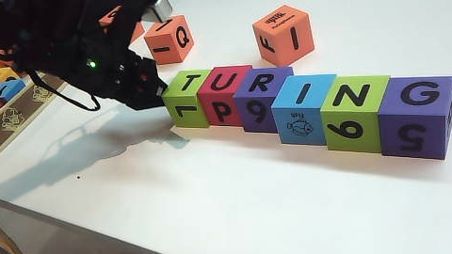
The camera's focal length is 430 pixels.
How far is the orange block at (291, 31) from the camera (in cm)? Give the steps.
True span ≈ 7.3 cm
Edges: (259, 50), (309, 21)
Span in pixels = √((309 − 259)² + (50 − 21)²) = 58 px
Distance = focal length × true span ÷ span in pixels = 430 × 7.3 ÷ 58 = 54.1 cm
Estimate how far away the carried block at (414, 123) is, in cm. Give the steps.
True span ≈ 6.9 cm
Edges: (413, 156), (417, 77)
Span in pixels = √((417 − 413)² + (156 − 77)²) = 79 px
Distance = focal length × true span ÷ span in pixels = 430 × 6.9 ÷ 79 = 37.6 cm
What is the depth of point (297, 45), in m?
0.536
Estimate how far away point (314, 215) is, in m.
0.381
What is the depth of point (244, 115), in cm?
47.5
